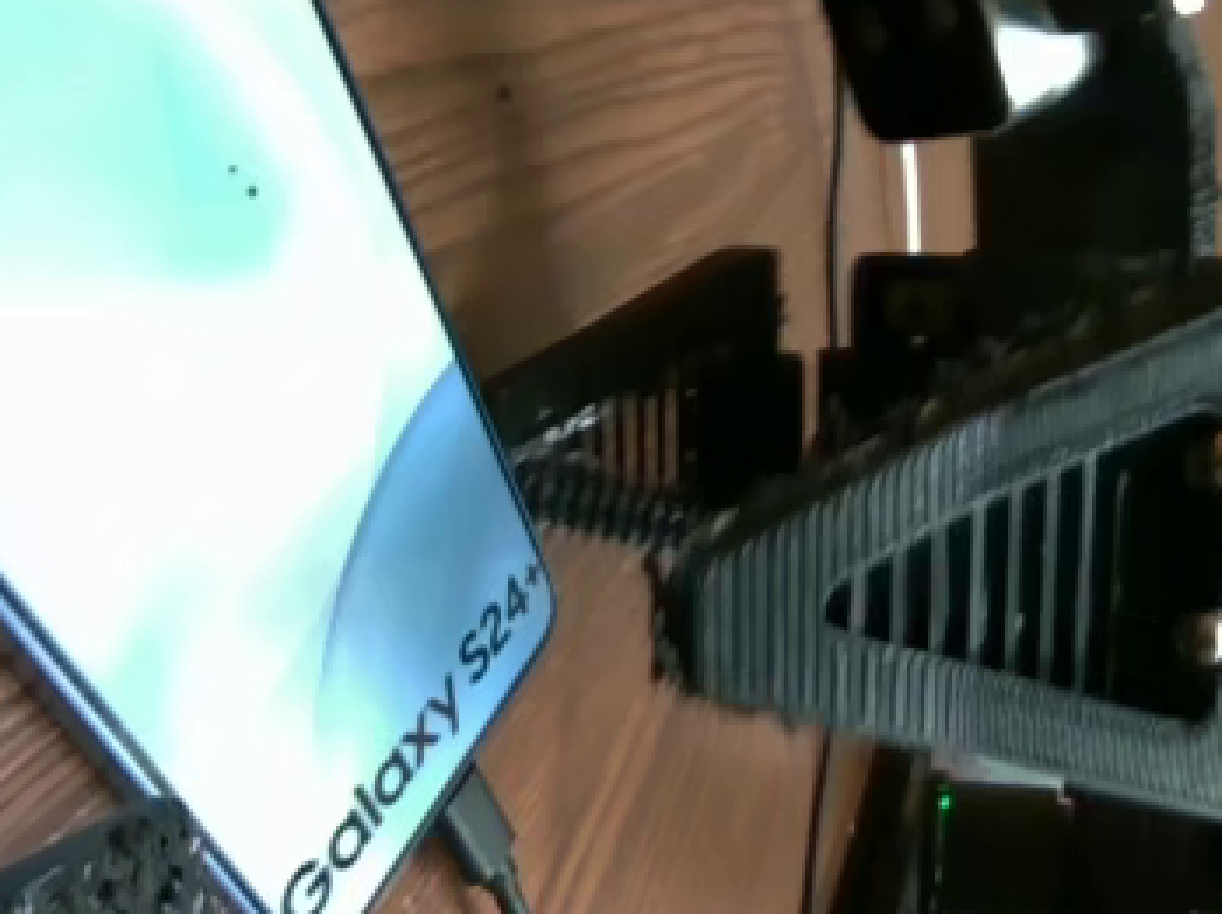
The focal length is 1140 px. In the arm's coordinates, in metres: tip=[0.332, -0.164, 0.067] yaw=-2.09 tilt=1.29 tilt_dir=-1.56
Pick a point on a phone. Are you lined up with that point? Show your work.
Phone: at (33, 225)
Where the gripper would land if lowered straight down: (17, 780)
Offset right in the picture ≈ -0.008 m
Offset up in the picture ≈ 0.058 m
Picture right, in the arm's axes = (cos(yaw), sin(yaw)) = (cos(-2.09), sin(-2.09)) = (-0.496, -0.868)
Picture up, in the arm's axes = (-sin(yaw), cos(yaw)) = (0.868, -0.496)
Move = offset right × picture right + offset up × picture up = -0.008 × (-0.496, -0.868) + 0.058 × (0.868, -0.496) = (0.054, -0.022) m
Target = tip + move = (0.332, -0.164) + (0.054, -0.022) = (0.386, -0.186) m
Distance to move = √(0.054² + (-0.022)²) = 0.058 m
Lined up (within 0.02 m)? 0.058 ≥ 0.02, so no
